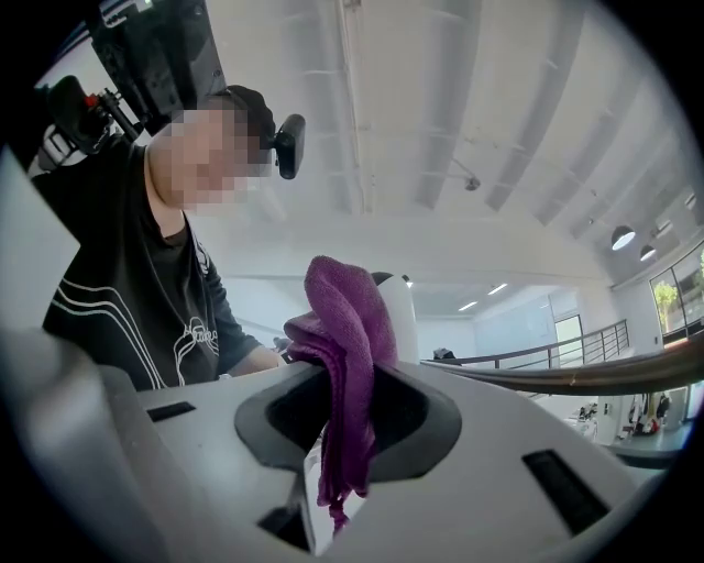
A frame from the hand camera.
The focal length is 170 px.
Prompt: Range to the cloth at pixel (345, 329)?
Response: 0.3 feet

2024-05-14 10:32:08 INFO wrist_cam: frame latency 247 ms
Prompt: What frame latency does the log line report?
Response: 247 ms

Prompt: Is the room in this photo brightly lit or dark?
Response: The room is brightly lit.

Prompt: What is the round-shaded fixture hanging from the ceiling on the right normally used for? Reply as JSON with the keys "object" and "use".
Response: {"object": "hanging lamp", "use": "lighting the room"}

Prompt: Estimate how far from the lens the surface at (382, 142) is.
Response: 6.5 feet

Prompt: The surface at (315, 181) and the cloth at pixel (345, 329): distance?
Response: 10.2 feet

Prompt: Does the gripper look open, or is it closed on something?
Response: It looks closed on the item it is holding.

Prompt: how far away is the surface at (232, 241) from the camera in this shot
Response: 11.0 feet

